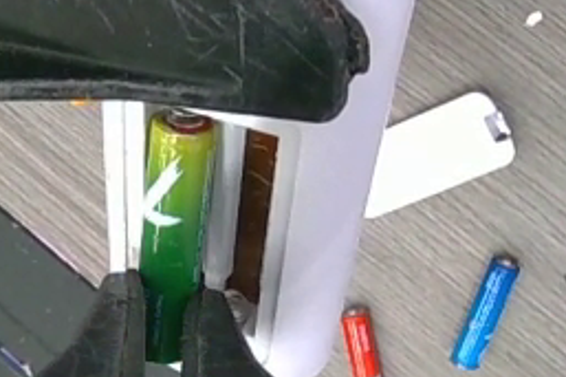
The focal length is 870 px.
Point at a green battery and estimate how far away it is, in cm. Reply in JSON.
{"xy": [177, 137], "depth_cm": 12.8}
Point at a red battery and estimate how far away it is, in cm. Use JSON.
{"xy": [360, 336], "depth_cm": 32.3}
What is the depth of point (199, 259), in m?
0.14
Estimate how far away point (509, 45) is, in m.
0.28
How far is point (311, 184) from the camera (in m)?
0.12
